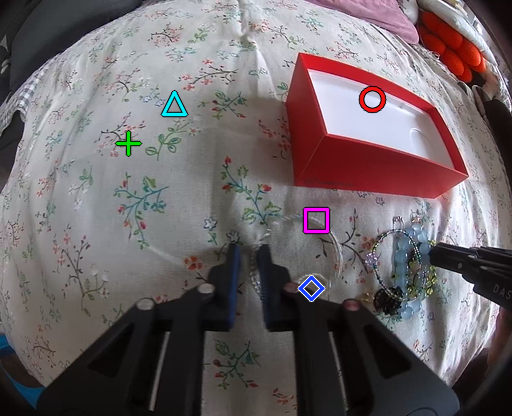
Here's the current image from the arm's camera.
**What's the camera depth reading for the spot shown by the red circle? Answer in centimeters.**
13.5

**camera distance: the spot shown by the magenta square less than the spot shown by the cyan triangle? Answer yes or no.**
Yes

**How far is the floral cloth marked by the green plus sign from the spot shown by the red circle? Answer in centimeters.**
21.8

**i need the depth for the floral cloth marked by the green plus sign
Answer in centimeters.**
13.8

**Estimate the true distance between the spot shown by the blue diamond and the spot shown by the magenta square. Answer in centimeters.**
4.6

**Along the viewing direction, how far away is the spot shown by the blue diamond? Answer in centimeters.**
11.4

